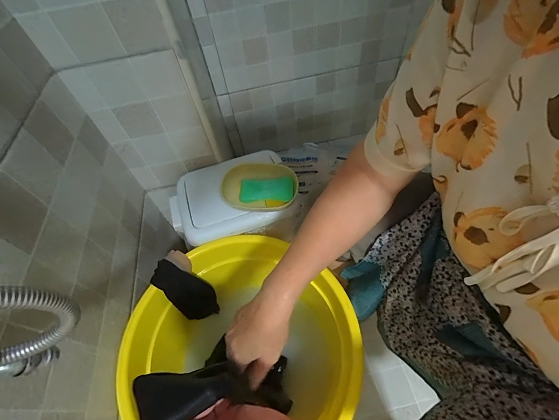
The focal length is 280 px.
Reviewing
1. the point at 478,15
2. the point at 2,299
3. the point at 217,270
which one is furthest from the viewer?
the point at 217,270

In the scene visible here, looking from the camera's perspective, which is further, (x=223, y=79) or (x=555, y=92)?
(x=223, y=79)

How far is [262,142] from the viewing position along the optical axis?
107.3 cm

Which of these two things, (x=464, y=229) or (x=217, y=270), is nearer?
(x=464, y=229)

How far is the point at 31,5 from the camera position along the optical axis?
0.391 metres

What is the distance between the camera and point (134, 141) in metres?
0.571

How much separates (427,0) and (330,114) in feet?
1.433

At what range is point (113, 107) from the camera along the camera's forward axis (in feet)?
1.675

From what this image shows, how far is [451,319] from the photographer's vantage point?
365 millimetres

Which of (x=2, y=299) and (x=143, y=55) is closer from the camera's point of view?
(x=2, y=299)

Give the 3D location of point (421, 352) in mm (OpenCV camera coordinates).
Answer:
(204, 203, 393)

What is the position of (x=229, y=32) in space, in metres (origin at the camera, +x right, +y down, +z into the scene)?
(-0.144, -0.514, 0.795)

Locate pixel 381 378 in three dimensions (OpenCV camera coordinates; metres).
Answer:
(0.247, 0.407, 0.667)

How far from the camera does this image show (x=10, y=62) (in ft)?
1.201

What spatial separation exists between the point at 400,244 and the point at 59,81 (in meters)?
0.608

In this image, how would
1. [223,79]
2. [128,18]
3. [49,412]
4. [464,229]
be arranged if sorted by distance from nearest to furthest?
[464,229]
[49,412]
[128,18]
[223,79]

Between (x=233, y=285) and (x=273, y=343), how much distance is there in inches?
11.80

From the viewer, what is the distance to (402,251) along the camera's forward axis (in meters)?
0.421

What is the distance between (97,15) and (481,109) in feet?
1.621

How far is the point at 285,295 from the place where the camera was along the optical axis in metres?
0.324

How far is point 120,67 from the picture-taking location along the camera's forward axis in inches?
17.90

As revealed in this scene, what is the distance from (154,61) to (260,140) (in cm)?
61.8

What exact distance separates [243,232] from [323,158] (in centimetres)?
34.8
